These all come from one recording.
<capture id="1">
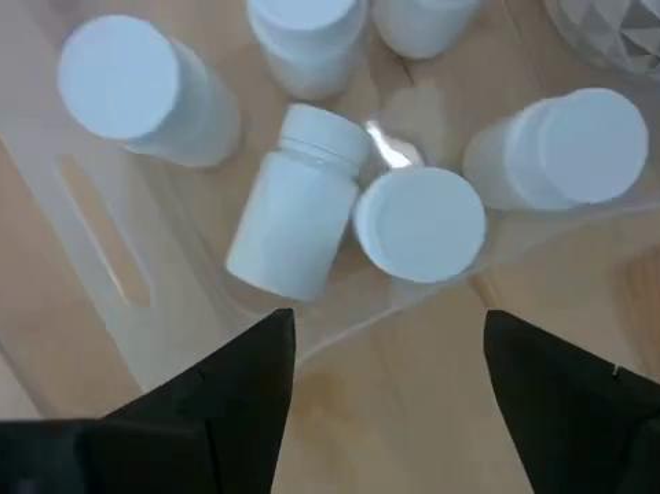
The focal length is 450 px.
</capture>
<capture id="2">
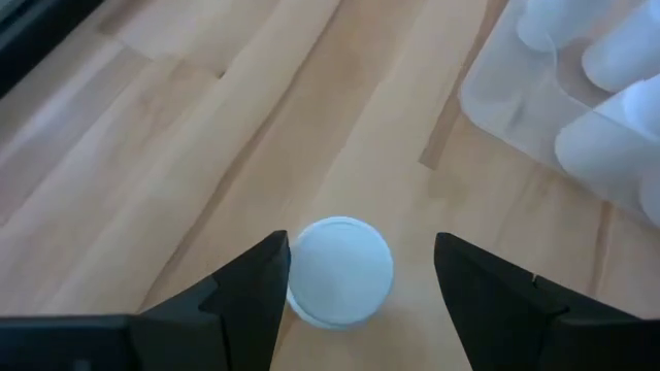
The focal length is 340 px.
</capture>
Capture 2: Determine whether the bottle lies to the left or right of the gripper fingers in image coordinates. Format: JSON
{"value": "right"}
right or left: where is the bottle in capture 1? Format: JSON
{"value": "left"}
